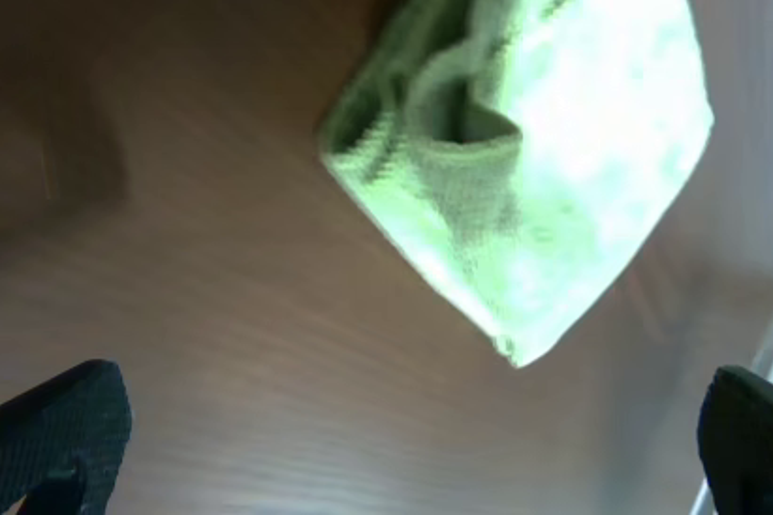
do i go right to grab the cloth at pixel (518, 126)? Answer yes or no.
yes
